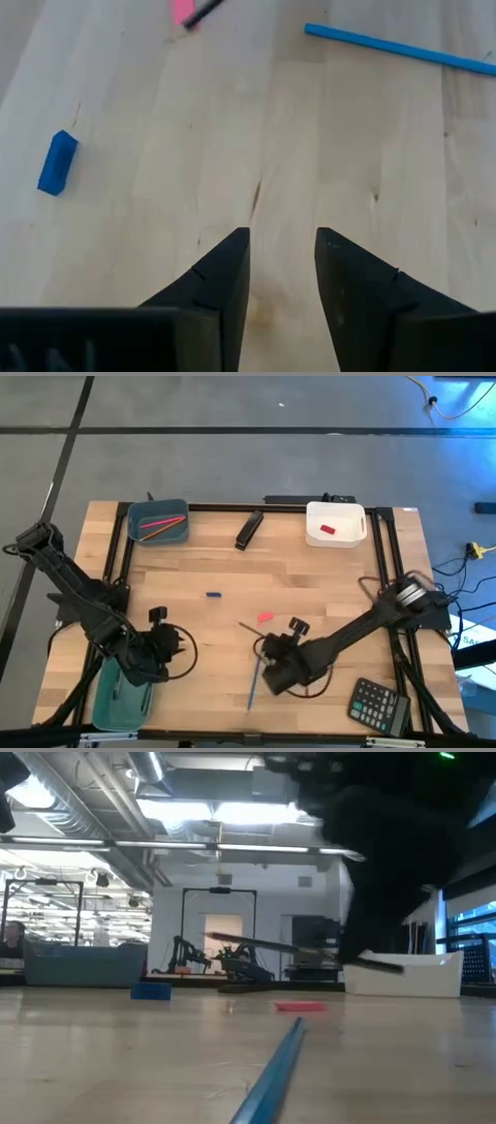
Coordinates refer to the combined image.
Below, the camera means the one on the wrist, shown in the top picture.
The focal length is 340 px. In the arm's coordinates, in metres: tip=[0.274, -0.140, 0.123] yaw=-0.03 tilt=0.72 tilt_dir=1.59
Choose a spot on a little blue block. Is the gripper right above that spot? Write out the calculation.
Little blue block: at (58, 163)
Going straight down, the gripper lands at: (276, 286)
Gap right in the picture ~ -0.168 m
Gap up in the picture ~ 0.090 m
Picture right, in the arm's axes = (cos(yaw), sin(yaw)) = (cos(-0.03), sin(-0.03)) = (1.000, -0.030)
Picture up, in the arm's axes = (-sin(yaw), cos(yaw)) = (0.030, 1.000)
Move = gap right * picture right + gap up * picture up = -0.168 * (1.000, -0.030) + 0.090 * (0.030, 1.000) = (-0.165, 0.095) m
Goal = tip + move = (0.274, -0.140) + (-0.165, 0.095) = (0.109, -0.045) m
Distance to move = sqrt((-0.165)**2 + 0.095**2) = 0.190 m
Lined up (within 0.02 m)? 0.190 >= 0.02, so no
